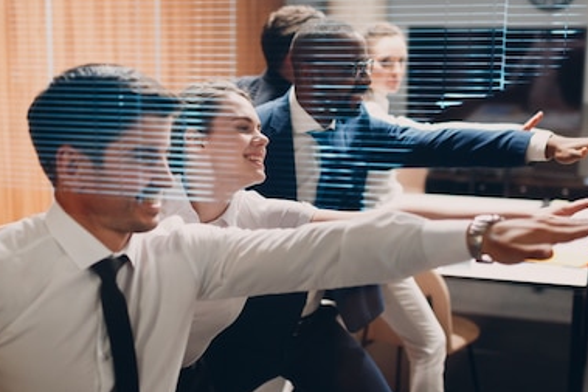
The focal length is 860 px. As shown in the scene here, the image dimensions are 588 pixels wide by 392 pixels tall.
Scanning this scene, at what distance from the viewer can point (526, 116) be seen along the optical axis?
18.9 ft

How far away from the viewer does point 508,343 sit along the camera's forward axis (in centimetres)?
419

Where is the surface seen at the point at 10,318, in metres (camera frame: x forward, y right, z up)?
(1.22, -0.41, -0.18)

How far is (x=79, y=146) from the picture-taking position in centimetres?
133

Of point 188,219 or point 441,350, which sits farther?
point 441,350

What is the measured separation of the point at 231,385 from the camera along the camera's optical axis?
1891 millimetres

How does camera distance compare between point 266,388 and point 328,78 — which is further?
point 266,388

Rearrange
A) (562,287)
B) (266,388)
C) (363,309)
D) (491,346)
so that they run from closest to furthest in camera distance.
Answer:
(363,309), (562,287), (266,388), (491,346)

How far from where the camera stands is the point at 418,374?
2644 mm

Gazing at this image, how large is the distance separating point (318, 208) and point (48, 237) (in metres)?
0.64

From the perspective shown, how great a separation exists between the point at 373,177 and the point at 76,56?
4.28 feet

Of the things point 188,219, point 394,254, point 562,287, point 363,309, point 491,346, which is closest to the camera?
point 394,254

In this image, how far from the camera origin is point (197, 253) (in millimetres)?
1349

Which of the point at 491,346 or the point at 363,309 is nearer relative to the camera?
the point at 363,309

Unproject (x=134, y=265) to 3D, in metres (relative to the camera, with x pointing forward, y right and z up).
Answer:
(1.32, -0.25, -0.11)

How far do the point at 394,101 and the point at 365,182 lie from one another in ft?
0.69

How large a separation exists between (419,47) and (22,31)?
170 centimetres

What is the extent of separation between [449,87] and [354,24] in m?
0.38

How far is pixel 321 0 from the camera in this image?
2.15 meters

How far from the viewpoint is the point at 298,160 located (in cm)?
185

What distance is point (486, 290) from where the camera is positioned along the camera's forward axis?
5229mm

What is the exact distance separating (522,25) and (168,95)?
34.3 inches

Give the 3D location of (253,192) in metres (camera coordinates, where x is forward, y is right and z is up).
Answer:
(1.84, -0.09, 0.01)
